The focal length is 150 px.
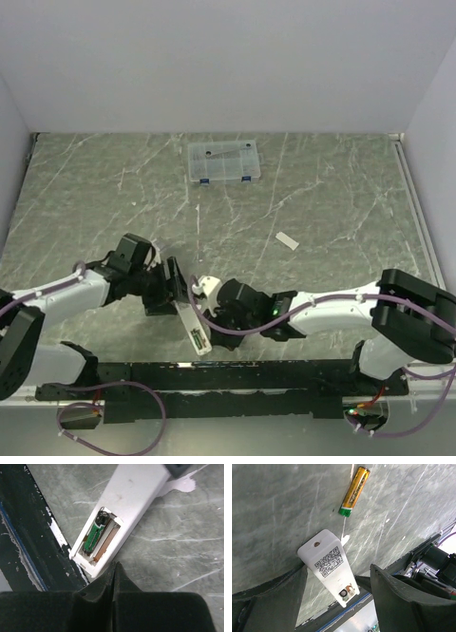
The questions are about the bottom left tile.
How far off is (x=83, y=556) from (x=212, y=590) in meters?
0.118

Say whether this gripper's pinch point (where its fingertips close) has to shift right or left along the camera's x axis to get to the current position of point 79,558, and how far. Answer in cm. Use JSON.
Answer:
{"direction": "left", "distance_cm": 3.5}

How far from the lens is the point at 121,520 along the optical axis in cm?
12.2

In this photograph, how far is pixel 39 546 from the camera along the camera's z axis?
188 mm

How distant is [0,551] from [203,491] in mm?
245

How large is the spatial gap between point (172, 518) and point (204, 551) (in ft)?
0.124

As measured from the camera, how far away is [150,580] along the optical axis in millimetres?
144

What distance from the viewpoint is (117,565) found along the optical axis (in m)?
0.132

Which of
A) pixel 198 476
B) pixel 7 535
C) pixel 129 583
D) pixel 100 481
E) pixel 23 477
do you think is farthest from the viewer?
pixel 7 535

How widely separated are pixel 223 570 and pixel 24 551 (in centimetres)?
21.7

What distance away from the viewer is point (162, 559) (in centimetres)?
13.6

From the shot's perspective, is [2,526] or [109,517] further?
[2,526]

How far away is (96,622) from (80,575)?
12.2cm

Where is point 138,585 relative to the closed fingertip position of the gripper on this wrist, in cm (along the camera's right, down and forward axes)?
(2.3, 1.9, 0.0)

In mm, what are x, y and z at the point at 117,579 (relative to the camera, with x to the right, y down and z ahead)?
(4, 20, 98)

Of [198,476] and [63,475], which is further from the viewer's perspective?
[63,475]

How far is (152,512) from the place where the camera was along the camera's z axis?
13.2 cm

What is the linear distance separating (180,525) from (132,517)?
0.140ft

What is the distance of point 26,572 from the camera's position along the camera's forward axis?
0.200 m

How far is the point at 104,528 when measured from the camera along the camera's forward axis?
0.134 metres

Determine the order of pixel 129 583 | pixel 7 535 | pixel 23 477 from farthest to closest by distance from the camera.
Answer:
1. pixel 7 535
2. pixel 23 477
3. pixel 129 583

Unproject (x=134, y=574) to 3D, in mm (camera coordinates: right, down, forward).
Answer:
(22, 26, 149)

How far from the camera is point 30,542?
0.192m

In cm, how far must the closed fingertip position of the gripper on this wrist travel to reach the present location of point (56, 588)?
8.8

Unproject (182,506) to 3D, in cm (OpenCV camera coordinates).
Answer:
(5.8, -3.4, 12.1)

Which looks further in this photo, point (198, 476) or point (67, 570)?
point (67, 570)

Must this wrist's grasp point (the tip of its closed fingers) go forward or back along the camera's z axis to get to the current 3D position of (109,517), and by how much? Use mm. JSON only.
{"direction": "back", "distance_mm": 23}
